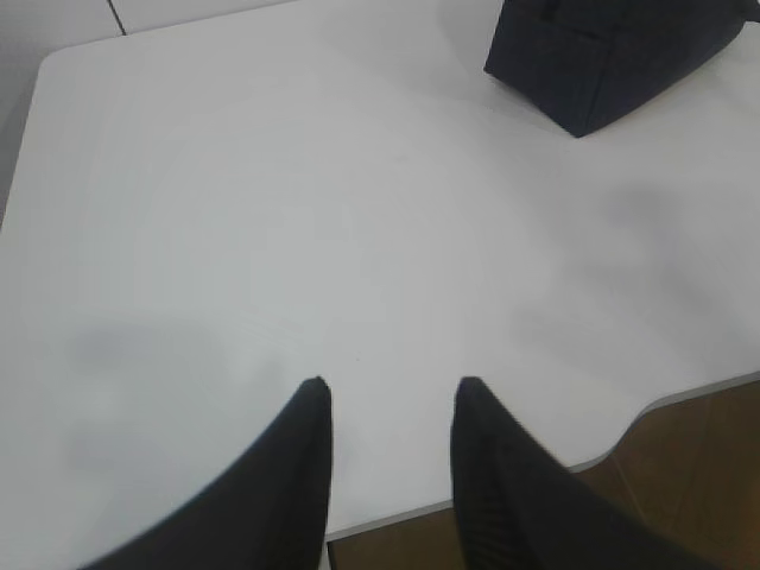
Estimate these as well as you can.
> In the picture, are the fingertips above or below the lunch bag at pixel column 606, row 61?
The fingertips appear below the lunch bag at pixel column 606, row 61 in the picture.
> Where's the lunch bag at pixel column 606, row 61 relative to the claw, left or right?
Right, that's it.
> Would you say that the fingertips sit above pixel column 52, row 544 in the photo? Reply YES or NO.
YES.
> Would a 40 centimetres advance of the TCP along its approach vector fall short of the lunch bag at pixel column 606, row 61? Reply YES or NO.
NO
